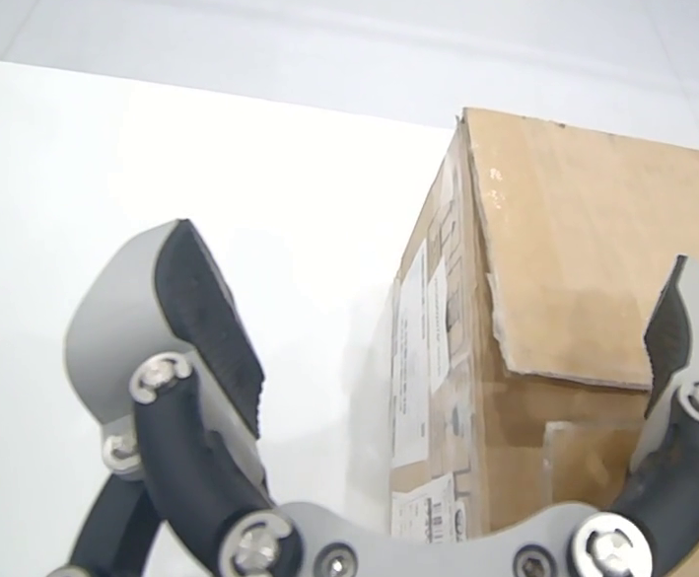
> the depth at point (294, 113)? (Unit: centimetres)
About 37.4 centimetres.
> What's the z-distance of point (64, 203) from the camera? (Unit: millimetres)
About 328 millimetres.
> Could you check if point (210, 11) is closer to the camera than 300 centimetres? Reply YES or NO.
YES.
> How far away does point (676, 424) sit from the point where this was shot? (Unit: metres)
About 0.070 metres.
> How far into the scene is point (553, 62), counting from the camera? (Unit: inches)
About 54.3 inches.
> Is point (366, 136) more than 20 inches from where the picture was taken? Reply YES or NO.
NO.
